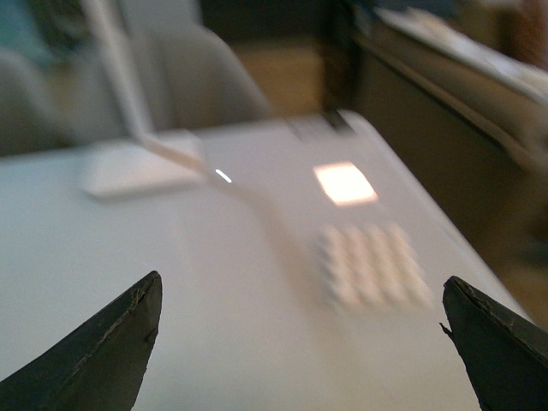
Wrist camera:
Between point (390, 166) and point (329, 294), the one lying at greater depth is point (390, 166).
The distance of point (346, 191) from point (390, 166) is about 12.7 cm.
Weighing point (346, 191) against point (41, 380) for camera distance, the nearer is point (41, 380).
